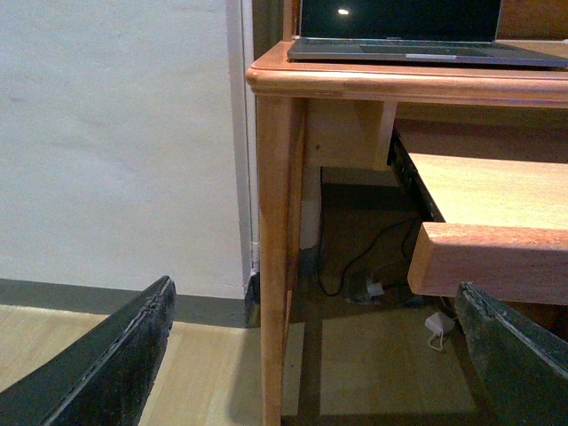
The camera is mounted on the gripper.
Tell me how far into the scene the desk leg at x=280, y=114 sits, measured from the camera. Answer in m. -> ~0.373 m
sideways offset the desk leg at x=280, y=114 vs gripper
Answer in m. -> left: 0.011 m
